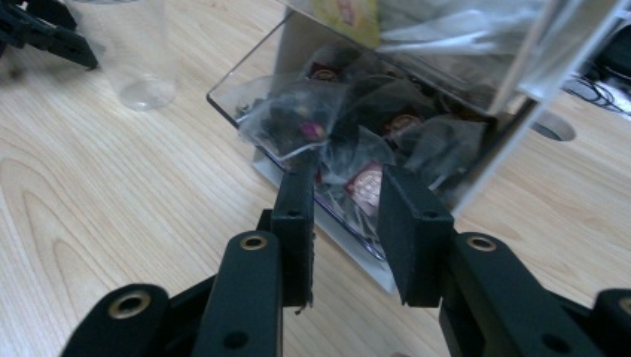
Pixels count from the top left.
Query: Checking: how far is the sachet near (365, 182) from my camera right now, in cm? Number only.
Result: 15.2
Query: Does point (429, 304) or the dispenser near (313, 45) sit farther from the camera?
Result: dispenser near (313, 45)
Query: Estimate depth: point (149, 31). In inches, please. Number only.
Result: 9.2
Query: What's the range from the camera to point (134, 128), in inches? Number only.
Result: 10.2
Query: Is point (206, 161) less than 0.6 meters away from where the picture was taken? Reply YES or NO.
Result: YES
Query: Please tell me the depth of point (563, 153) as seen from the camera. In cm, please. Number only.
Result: 29.5
